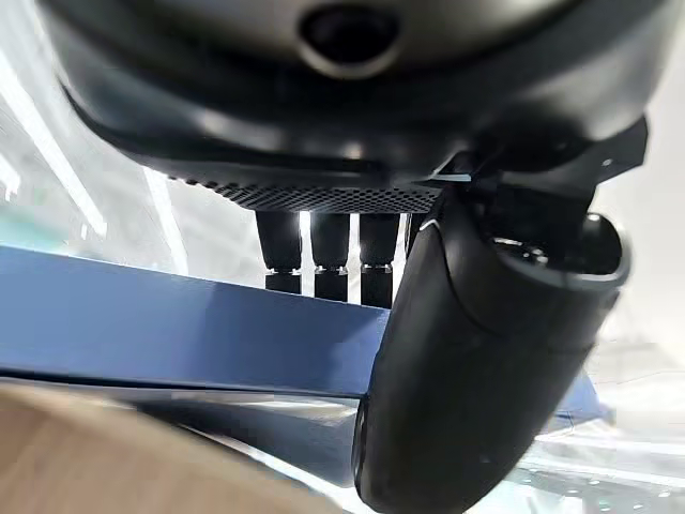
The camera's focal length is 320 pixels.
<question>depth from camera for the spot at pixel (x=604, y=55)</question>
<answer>4.3cm.</answer>
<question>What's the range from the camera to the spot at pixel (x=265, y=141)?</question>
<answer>5.2cm.</answer>
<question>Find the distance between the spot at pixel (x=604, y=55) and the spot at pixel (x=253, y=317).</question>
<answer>10.8cm.</answer>
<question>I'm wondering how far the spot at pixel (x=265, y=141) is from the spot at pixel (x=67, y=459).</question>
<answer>18.6cm.</answer>
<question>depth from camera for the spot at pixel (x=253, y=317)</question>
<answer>11.3cm.</answer>
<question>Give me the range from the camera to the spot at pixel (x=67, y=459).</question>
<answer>14.8cm.</answer>
